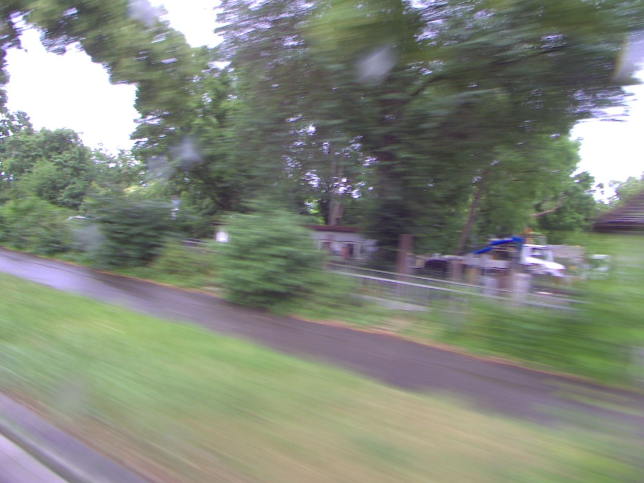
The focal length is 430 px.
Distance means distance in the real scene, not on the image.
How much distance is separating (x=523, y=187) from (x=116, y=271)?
2345cm

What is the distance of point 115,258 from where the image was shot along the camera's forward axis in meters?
10.7

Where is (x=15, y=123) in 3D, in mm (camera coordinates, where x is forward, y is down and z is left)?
(56017, -14778, 40116)

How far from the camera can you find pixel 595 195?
6454 centimetres

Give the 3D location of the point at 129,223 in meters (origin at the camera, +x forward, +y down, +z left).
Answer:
(10.41, -0.43, 4.69)

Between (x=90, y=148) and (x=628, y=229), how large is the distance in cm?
4708

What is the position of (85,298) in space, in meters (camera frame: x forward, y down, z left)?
(6.40, 0.84, 3.57)

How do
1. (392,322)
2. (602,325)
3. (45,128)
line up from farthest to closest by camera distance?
(45,128) > (392,322) > (602,325)

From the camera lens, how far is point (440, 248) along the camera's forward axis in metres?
31.5

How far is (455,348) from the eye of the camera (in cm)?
655

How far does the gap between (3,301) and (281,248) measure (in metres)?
4.31

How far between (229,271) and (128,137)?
60.4 ft

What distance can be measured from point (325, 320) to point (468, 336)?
2.37m

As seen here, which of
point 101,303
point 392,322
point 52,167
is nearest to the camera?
point 101,303

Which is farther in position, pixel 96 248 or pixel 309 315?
pixel 96 248

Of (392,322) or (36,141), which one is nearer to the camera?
(392,322)

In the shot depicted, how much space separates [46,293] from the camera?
20.6ft

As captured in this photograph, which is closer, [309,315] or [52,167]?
[309,315]

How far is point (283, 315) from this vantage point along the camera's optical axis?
25.2 feet

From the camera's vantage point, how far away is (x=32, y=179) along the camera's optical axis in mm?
38555

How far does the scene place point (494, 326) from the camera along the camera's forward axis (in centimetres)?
671

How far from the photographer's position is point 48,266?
10.7 meters

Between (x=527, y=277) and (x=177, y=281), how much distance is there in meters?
13.5
